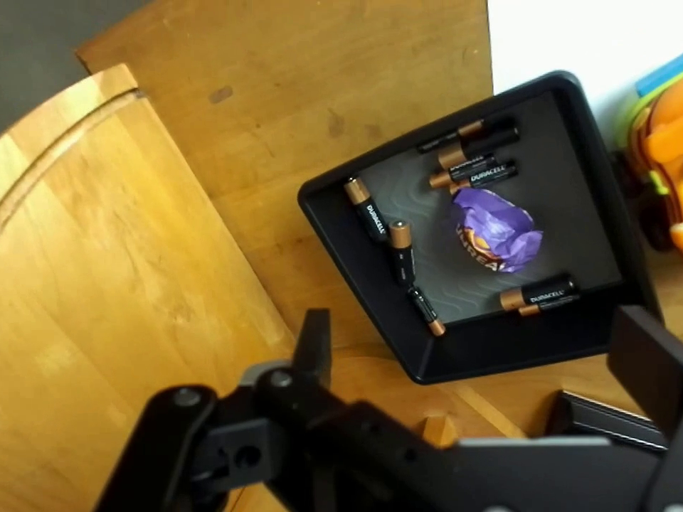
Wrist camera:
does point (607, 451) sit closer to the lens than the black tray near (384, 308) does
yep
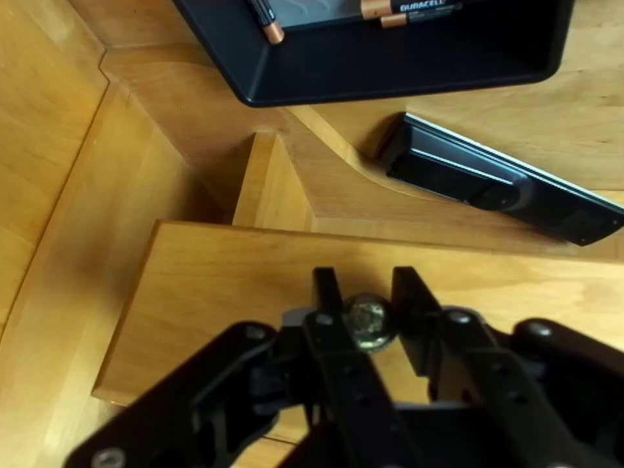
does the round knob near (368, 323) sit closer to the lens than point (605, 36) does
yep
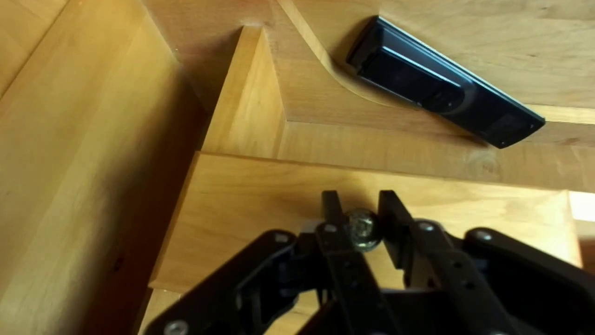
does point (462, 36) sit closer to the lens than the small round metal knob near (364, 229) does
nope
